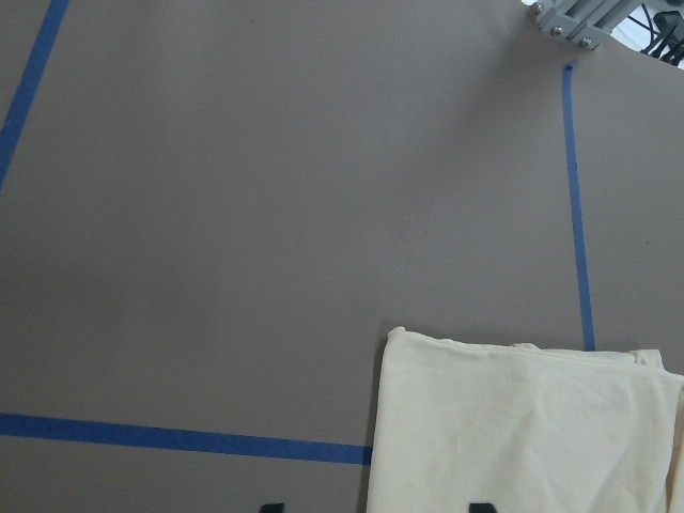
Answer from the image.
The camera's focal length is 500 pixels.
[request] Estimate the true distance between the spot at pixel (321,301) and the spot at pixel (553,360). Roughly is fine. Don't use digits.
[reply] Seventeen centimetres
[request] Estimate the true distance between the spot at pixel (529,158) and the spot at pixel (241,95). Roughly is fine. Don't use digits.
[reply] Twenty-three centimetres
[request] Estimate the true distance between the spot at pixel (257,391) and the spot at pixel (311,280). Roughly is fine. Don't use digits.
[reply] Seven centimetres
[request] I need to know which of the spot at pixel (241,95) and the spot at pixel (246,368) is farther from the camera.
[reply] The spot at pixel (241,95)
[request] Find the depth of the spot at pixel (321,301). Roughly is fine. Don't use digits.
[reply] Thirty-one centimetres
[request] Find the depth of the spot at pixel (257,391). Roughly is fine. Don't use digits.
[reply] Twenty-eight centimetres
